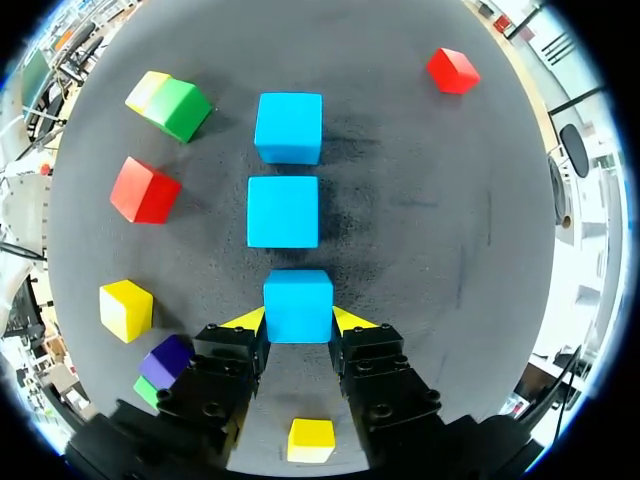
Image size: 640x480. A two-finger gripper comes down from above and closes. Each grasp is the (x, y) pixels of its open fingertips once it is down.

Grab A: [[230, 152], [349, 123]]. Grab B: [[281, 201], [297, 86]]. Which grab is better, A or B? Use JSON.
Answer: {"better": "A", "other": "blocked"}

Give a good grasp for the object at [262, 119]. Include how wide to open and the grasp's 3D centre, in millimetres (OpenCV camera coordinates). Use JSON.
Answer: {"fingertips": [[245, 138], [338, 139]], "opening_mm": 53, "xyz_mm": [-8, -53, 109]}

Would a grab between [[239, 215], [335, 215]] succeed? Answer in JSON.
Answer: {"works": true}

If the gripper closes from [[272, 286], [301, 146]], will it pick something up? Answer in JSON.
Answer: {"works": false, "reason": "blocked"}

